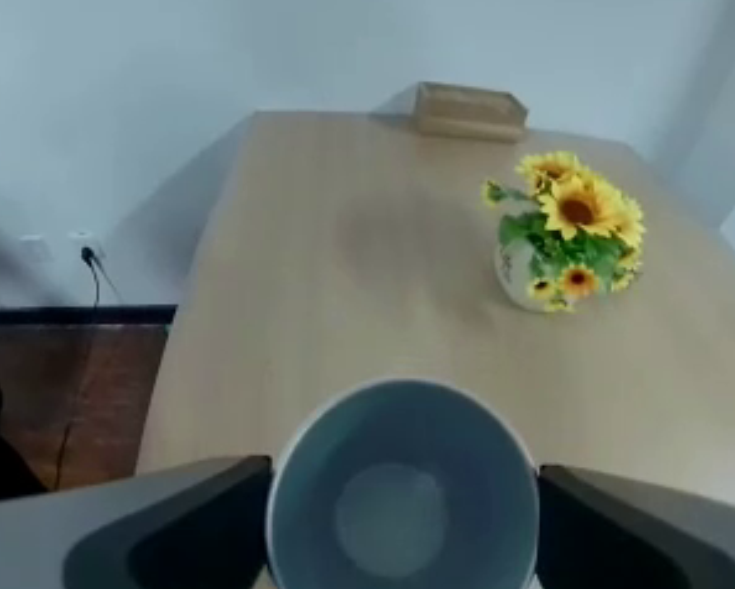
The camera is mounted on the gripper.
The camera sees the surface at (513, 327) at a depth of 42 centimeters.
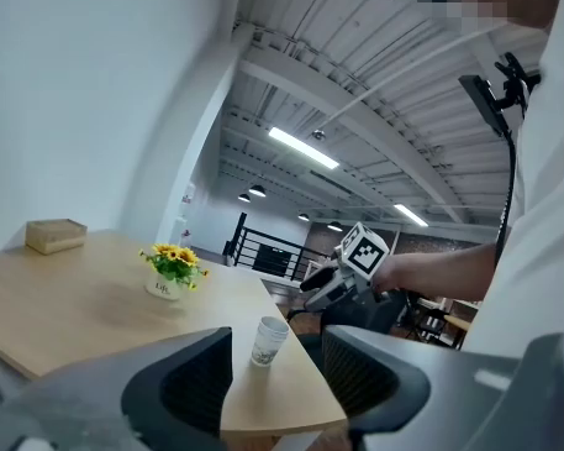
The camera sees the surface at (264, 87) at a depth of 229 centimeters.
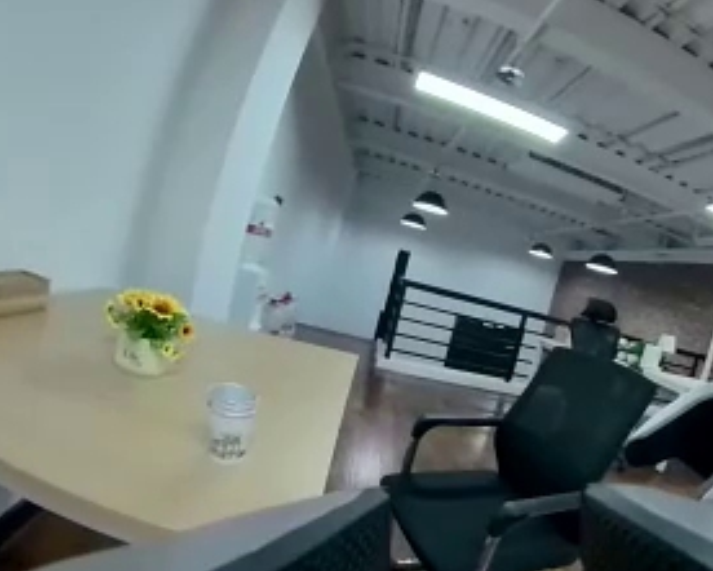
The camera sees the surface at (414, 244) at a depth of 480 centimeters.
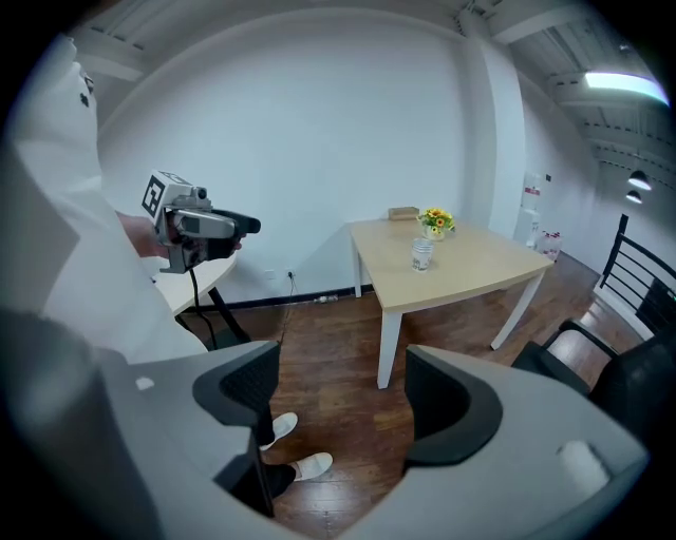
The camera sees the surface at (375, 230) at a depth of 103 centimeters.
